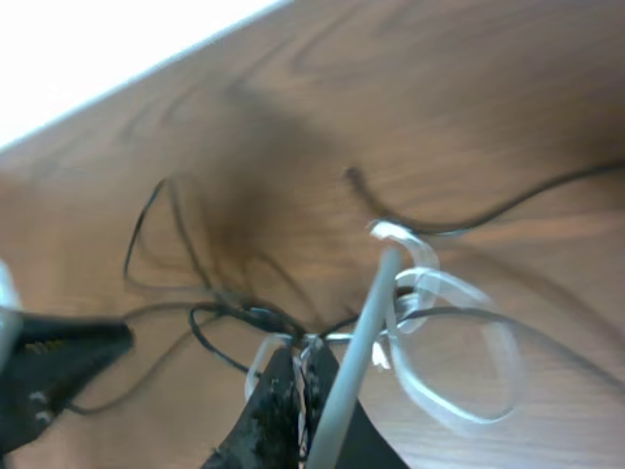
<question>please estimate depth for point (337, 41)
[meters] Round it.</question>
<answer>Its depth is about 0.46 meters.</answer>
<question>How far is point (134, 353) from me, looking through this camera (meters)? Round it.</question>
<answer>0.49 meters, roughly.</answer>
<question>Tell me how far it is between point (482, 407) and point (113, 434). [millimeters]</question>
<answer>I'd say 400 millimeters.</answer>
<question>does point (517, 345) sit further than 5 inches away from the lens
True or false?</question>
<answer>true</answer>
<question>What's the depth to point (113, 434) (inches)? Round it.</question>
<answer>Close to 19 inches.</answer>
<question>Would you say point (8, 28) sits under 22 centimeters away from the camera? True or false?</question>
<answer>false</answer>
